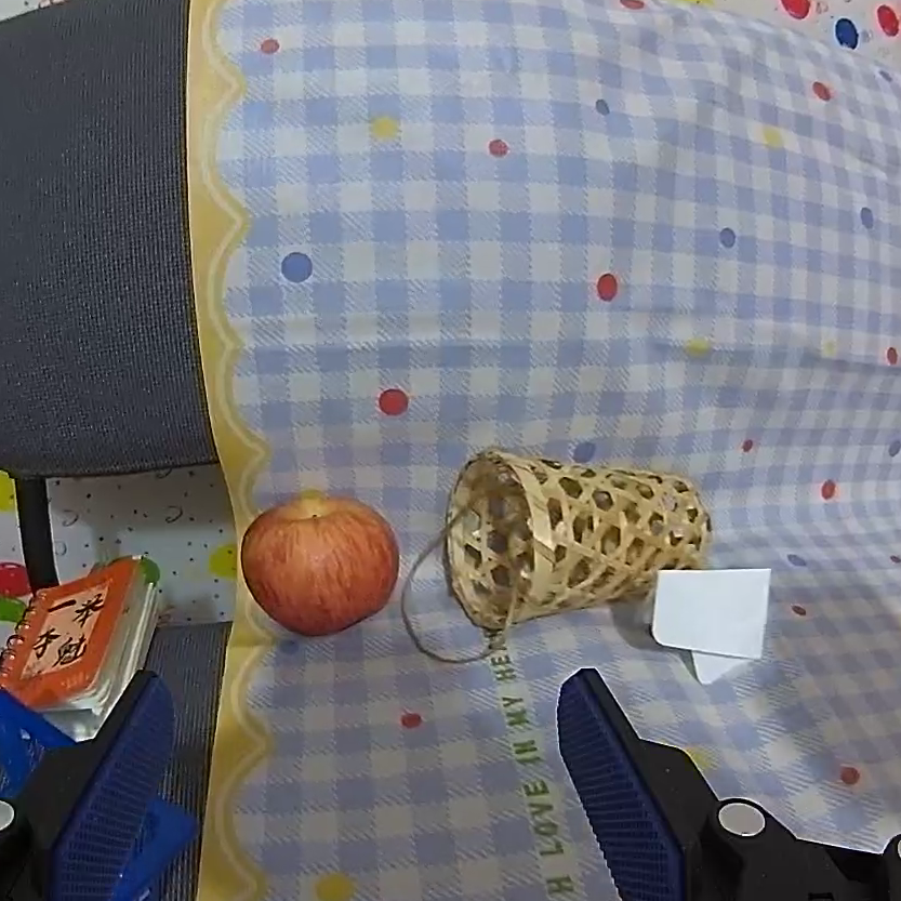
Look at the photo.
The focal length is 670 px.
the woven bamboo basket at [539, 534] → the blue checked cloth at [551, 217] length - 16 cm
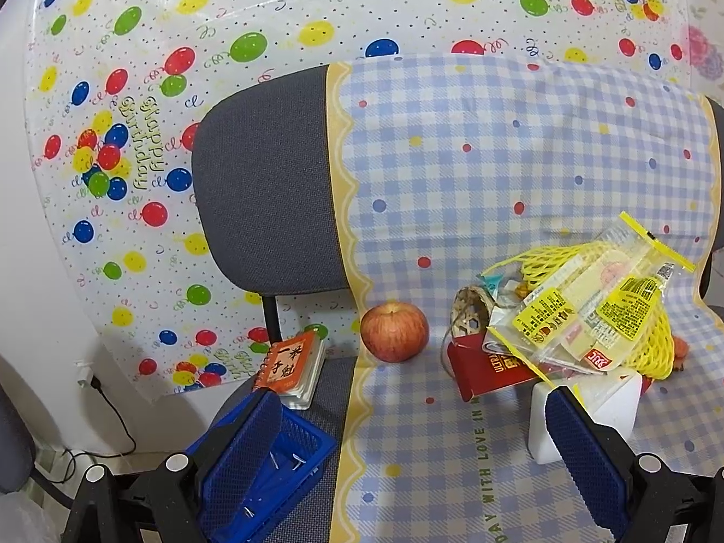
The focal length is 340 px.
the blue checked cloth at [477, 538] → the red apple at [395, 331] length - 24 cm
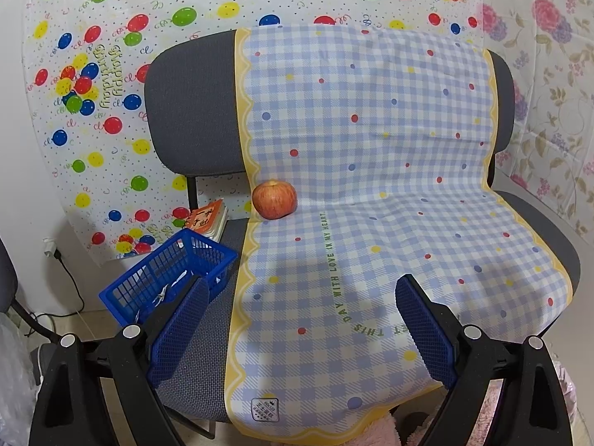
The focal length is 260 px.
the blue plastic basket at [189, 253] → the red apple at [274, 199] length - 17 cm
